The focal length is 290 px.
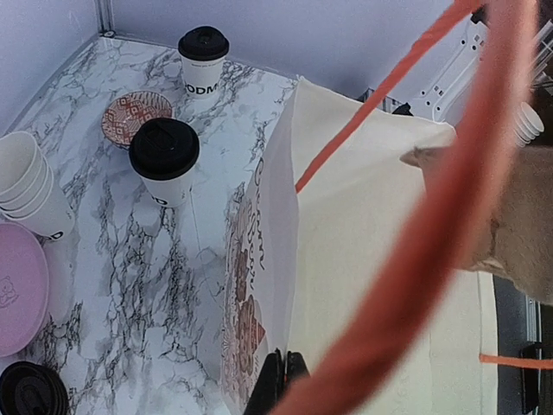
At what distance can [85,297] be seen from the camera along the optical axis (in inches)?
12.88

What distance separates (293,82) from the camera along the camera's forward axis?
0.600 meters

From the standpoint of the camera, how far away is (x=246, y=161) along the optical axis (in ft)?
1.574

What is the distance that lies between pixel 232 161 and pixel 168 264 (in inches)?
7.77

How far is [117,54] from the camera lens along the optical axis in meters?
0.528

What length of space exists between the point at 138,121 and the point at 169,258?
0.822 ft

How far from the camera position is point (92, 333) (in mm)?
311

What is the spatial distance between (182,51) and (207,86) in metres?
0.088

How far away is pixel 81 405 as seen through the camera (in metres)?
0.264

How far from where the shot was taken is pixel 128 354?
314 mm

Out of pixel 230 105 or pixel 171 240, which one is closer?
pixel 171 240

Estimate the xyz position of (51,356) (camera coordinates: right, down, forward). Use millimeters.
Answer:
(-314, 195, 278)

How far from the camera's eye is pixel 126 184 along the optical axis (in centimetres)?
41.2

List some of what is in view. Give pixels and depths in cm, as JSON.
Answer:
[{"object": "marbled counter", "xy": [112, 285], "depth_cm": 34.6}]

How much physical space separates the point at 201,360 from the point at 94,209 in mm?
270

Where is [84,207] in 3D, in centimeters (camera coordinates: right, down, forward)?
(-30.4, -0.8, 37.8)

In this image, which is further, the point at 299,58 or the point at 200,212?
the point at 299,58

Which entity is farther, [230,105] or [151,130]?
[230,105]
